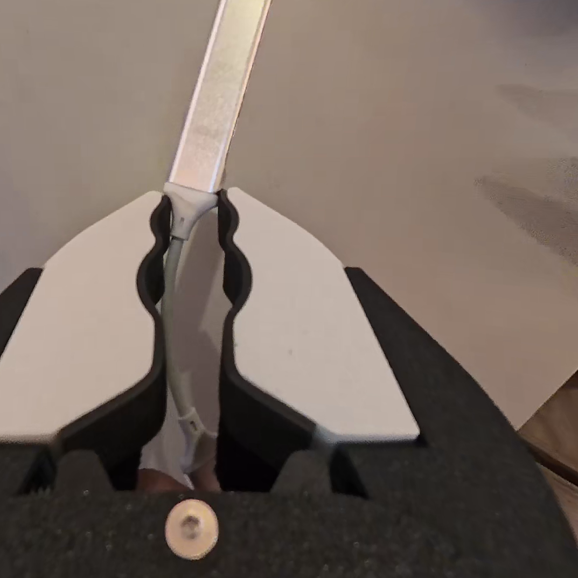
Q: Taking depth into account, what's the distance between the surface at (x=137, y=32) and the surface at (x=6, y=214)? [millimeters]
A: 130 mm
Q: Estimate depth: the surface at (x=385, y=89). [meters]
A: 0.259 m
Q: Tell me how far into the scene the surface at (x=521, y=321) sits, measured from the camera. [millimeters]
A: 250 mm
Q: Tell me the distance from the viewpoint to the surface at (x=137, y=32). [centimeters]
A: 22.1 cm
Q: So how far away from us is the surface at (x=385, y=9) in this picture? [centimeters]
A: 27.3 cm
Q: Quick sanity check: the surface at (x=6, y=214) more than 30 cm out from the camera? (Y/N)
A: N
